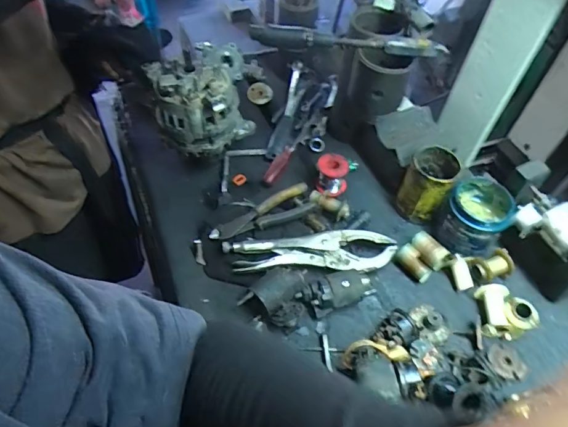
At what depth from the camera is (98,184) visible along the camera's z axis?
90.8 cm

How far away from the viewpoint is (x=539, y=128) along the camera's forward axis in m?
1.163

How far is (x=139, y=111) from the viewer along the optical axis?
92.6 cm

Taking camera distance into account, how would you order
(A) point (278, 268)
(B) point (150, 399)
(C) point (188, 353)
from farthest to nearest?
(A) point (278, 268) → (C) point (188, 353) → (B) point (150, 399)

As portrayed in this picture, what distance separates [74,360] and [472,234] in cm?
58.1

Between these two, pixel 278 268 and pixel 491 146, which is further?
pixel 491 146

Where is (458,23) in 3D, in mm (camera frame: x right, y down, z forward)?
(819, -894, 2062)

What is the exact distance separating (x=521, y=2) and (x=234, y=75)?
549 mm

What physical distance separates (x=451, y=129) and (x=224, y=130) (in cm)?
52.5

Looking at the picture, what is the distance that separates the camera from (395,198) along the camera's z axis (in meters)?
0.763

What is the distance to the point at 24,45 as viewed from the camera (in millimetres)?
662

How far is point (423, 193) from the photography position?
0.683 metres

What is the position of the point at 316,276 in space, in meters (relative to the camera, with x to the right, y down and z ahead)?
(0.049, 0.093, 0.648)

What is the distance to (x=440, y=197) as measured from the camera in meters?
0.690

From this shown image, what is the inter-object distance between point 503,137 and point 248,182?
2.637 ft

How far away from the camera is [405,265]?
0.670m

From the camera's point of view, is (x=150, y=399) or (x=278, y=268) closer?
(x=150, y=399)

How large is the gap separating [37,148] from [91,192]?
0.189 meters

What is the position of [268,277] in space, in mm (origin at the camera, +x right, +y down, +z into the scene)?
(-22, 93, 641)

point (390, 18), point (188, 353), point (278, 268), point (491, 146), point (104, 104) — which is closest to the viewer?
point (188, 353)

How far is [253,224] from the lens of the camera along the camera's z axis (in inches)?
27.38

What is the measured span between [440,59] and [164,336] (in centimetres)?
229.8

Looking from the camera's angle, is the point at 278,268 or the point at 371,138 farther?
the point at 371,138
